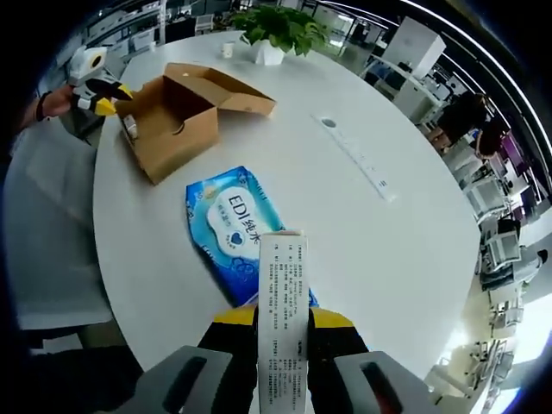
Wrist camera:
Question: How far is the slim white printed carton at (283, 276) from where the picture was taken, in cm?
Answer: 9.5 centimeters.

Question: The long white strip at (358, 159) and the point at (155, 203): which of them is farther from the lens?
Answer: Farther: the long white strip at (358, 159)

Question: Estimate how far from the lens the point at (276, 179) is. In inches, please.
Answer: It's roughly 12.6 inches from the lens.

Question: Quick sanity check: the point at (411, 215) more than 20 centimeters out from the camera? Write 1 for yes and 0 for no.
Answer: 1

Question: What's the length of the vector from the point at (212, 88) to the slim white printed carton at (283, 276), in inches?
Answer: Roughly 18.5 inches in a straight line.

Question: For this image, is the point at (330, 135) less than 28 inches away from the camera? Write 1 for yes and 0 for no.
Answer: 1

